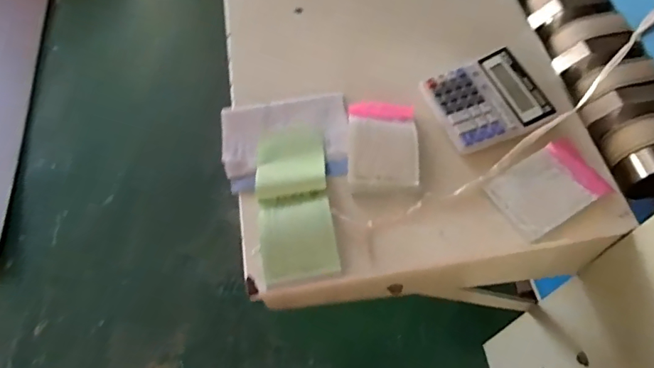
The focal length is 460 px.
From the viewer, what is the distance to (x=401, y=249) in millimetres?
653

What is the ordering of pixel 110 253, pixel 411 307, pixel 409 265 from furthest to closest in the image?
pixel 110 253
pixel 411 307
pixel 409 265

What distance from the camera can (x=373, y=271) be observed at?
2.119 feet

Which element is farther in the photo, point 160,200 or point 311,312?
point 160,200

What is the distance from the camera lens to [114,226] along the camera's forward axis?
1.666 m

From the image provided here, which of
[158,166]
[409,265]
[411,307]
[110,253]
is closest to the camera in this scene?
[409,265]

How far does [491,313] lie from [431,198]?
0.820 metres

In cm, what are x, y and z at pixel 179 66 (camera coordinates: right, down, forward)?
(-63.2, -50.4, 196.3)

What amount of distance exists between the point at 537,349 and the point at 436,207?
0.785 m

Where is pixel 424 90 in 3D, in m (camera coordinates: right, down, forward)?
(0.161, -0.155, 0.762)

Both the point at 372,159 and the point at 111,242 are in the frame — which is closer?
the point at 372,159

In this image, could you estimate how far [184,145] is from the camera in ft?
5.904

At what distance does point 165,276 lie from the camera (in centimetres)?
154.4

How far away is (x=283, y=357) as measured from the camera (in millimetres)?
1420

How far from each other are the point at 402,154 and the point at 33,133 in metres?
1.757

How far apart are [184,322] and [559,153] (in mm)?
1223

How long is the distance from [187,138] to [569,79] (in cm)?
141.8

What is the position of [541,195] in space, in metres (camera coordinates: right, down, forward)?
(0.308, 0.016, 0.658)

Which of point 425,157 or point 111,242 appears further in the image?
point 111,242

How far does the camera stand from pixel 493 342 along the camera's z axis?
1.301m

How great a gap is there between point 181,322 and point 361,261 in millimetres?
1029

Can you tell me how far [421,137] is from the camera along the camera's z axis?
0.716 metres

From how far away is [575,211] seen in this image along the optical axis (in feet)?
2.102
